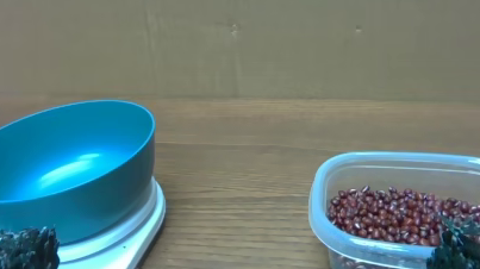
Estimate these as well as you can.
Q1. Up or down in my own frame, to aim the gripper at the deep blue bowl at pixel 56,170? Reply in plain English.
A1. To aim directly at the deep blue bowl at pixel 56,170, the end effector must shift, in its own frame, down.

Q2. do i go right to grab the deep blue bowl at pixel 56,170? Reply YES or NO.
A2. NO

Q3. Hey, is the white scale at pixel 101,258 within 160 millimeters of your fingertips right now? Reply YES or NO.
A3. NO

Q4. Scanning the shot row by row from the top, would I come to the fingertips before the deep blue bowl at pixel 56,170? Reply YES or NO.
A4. NO.

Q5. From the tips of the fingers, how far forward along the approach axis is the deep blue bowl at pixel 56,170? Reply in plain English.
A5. The deep blue bowl at pixel 56,170 is 265 millimeters ahead.

